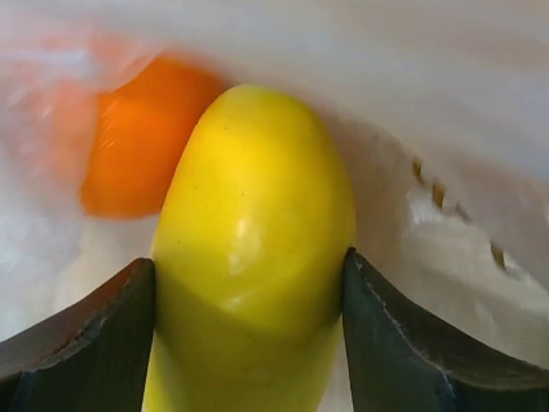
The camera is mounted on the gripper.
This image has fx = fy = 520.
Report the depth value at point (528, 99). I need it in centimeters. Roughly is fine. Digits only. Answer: 16
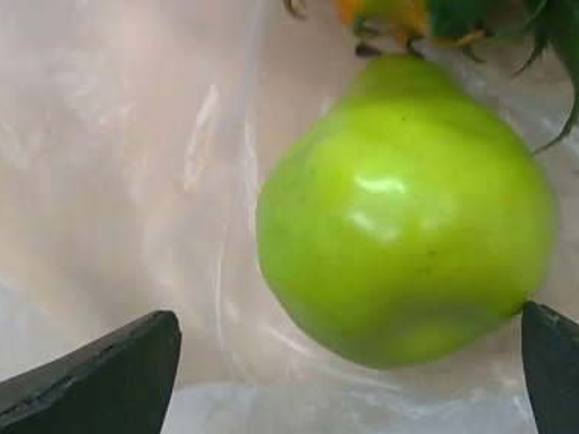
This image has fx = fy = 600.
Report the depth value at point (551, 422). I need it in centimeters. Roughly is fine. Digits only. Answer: 12
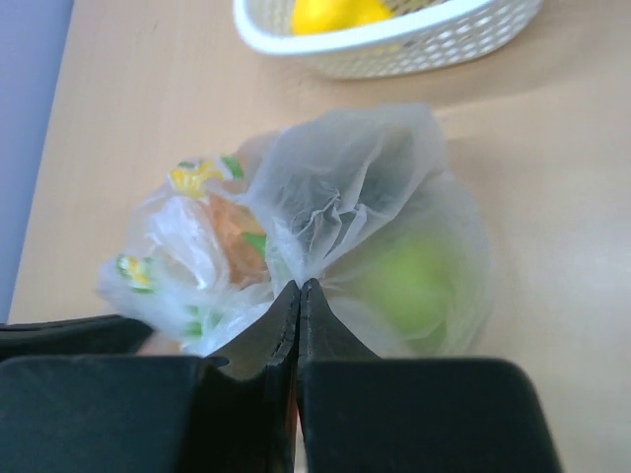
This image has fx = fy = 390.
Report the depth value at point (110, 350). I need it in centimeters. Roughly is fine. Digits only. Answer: 24
